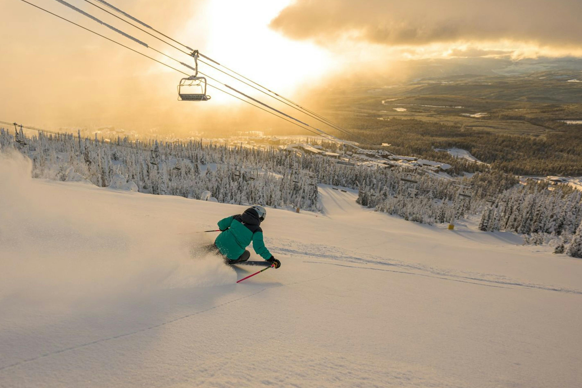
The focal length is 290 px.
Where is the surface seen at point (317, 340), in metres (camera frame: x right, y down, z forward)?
(0.36, 1.98, 3.94)

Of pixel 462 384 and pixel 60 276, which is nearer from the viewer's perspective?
pixel 462 384

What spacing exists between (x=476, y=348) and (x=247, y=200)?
6231 centimetres

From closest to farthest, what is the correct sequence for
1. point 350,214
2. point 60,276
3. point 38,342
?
point 38,342 < point 60,276 < point 350,214

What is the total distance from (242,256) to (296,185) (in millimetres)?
60992

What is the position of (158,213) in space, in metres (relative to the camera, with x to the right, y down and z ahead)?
(-4.92, 0.74, 10.73)

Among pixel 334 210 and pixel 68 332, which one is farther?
pixel 334 210

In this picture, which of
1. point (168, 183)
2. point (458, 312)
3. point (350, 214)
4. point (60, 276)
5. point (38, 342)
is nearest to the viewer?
point (38, 342)

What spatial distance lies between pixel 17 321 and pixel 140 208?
28.0 feet

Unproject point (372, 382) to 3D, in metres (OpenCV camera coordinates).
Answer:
(0.89, 2.06, 3.18)

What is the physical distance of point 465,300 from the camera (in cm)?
725

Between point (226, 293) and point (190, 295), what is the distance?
70cm

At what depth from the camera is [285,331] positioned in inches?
158

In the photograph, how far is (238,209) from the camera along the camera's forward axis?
609 inches

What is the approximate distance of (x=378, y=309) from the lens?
220 inches

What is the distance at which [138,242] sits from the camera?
655 cm

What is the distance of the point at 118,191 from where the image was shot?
14696 millimetres

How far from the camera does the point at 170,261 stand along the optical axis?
240 inches

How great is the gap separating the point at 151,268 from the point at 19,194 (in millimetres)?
3873

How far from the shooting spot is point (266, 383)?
2.86 meters

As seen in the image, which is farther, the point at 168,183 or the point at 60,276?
the point at 168,183

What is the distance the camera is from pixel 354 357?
362 cm

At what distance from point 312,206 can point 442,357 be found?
177ft
